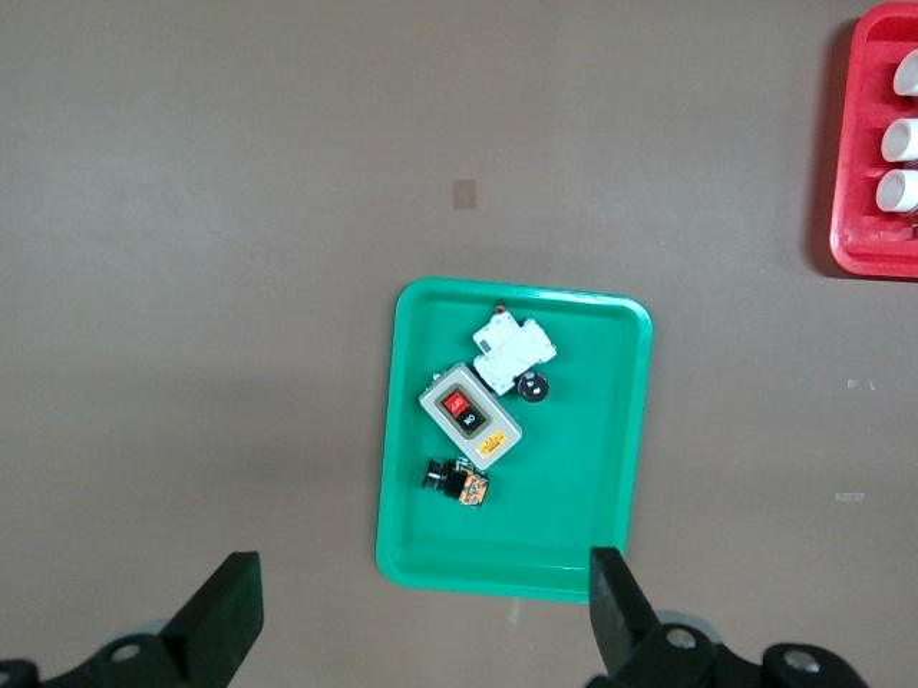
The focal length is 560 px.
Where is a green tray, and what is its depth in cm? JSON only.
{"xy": [560, 495], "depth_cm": 60.9}
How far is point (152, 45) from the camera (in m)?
0.558
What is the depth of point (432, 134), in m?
0.568
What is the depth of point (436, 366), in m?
0.591
